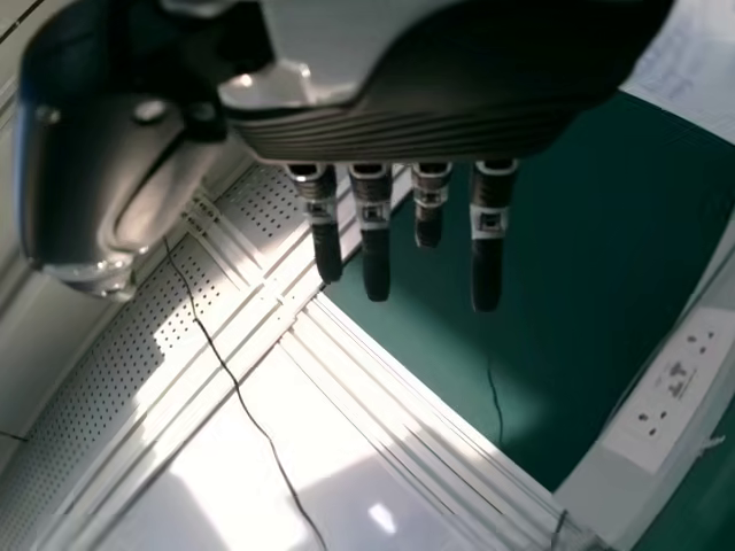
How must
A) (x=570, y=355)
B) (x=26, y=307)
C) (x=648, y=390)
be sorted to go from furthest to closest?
(x=26, y=307) > (x=570, y=355) > (x=648, y=390)

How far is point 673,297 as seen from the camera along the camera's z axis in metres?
0.556

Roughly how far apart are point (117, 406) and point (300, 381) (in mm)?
421

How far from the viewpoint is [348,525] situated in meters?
0.574

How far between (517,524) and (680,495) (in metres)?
0.222

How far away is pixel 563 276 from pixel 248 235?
58.9cm

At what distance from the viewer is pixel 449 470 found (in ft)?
1.863

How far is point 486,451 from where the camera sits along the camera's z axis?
0.564 metres

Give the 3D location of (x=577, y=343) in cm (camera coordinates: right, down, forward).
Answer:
(26.6, 9.7, 58.5)

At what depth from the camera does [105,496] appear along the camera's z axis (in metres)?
0.683

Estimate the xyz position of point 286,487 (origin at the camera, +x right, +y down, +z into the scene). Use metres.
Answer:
(-0.166, 0.333, 0.625)

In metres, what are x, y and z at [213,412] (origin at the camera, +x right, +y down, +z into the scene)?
(-0.319, 0.243, 0.713)

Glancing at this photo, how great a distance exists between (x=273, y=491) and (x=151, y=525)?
291 millimetres

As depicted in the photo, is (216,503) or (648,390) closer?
(648,390)

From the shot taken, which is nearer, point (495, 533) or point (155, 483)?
point (495, 533)

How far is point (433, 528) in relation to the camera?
53.7 centimetres

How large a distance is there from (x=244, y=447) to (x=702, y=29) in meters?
1.333

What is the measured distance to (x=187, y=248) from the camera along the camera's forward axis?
2.886 feet

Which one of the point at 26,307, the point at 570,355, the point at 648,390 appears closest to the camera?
the point at 648,390

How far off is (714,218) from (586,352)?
32.0 cm

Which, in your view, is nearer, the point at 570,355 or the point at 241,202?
the point at 570,355

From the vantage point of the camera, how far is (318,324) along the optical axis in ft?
2.402

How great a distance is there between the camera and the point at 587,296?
1.996 feet
